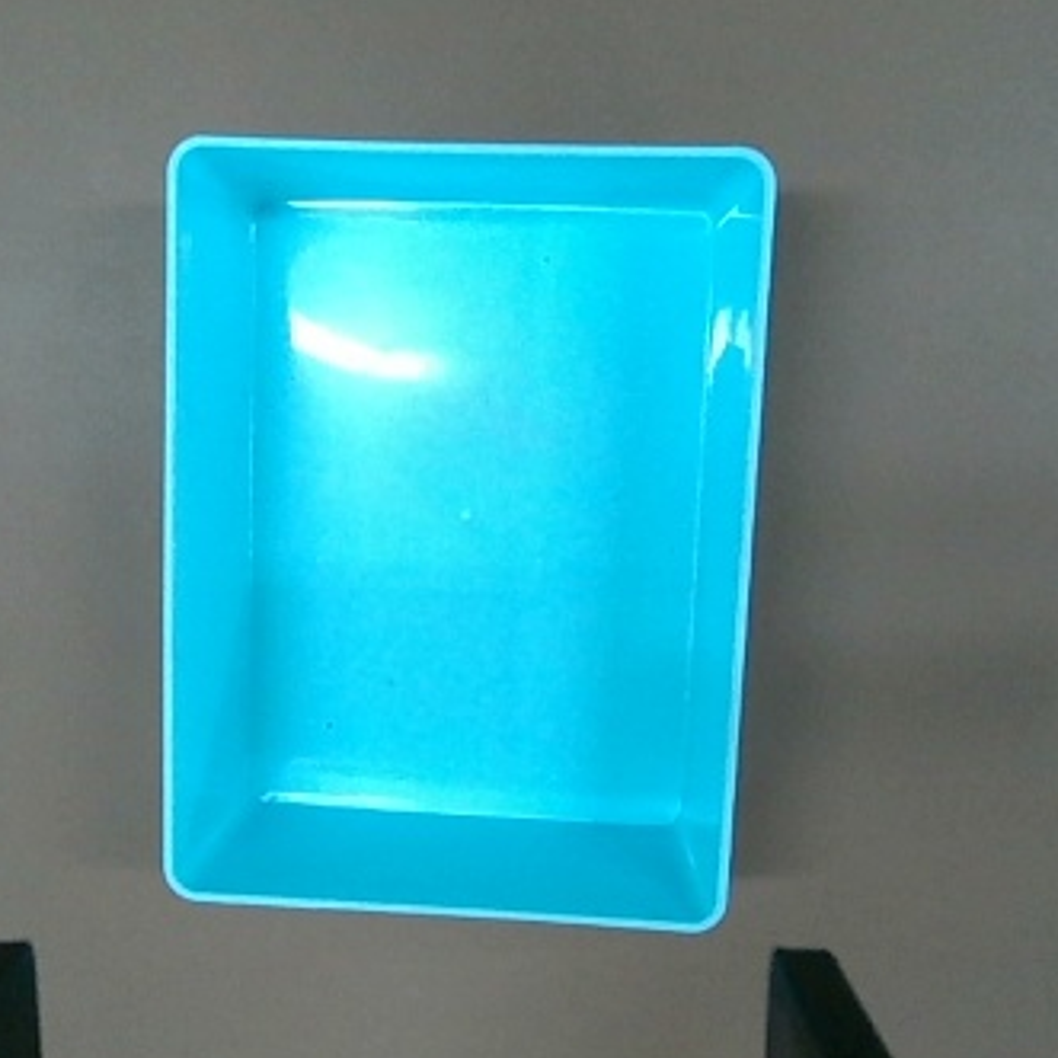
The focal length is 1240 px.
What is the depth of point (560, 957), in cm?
63.7
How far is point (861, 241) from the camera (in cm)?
58.1
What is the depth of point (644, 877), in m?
0.566
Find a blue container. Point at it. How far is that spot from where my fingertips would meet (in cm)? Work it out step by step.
Where the fingertips would meet: pixel (402, 1019), depth ≈ 16.4 cm
Blue container: pixel (465, 369), depth ≈ 60.0 cm
Ahead = object depth - fingertip depth = 60.0 - 16.4 = 43.6 cm
Right of the fingertips ≈ 0.3 cm
Down from the fingertips ≈ -15.0 cm
Straight-line distance = √(ahead² + right² + down²) = √(43.6² + 0.3² + (-15.0)²) = 46.1 cm
